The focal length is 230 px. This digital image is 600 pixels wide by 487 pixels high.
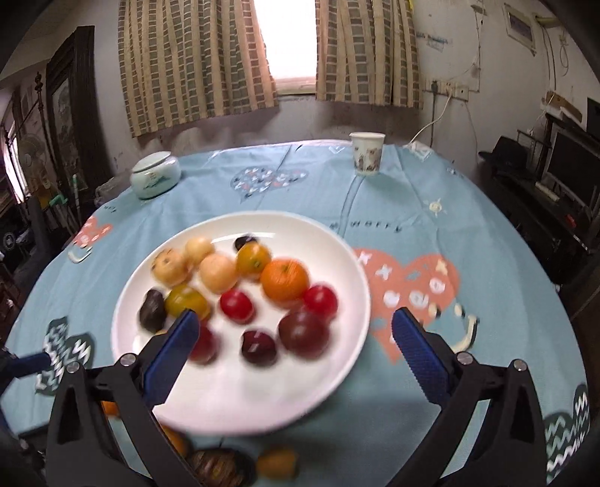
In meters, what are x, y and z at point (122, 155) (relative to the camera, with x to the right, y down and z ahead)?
(-1.193, -0.614, 1.158)

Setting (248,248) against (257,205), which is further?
(257,205)

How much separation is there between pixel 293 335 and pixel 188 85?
1.158 meters

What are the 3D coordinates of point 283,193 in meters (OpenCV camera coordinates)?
(-0.024, -0.092, 0.406)

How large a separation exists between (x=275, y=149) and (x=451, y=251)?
0.517m

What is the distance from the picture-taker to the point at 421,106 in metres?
0.761

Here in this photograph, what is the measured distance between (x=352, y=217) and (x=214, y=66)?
3.010ft

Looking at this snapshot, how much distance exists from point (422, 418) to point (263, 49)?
1202 millimetres

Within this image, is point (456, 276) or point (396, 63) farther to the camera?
point (396, 63)

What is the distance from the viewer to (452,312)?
18.6 centimetres

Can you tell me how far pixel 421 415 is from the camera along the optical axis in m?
0.121

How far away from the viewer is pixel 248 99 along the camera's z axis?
848 mm

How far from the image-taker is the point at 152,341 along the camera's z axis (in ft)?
0.247

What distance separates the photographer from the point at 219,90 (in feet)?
2.570

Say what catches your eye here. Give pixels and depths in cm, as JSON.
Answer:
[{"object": "plate", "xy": [244, 393], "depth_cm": 14.9}]

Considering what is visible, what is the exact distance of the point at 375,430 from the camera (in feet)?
0.398

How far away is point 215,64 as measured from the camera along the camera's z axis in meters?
0.708

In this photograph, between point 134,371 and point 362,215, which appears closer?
point 134,371
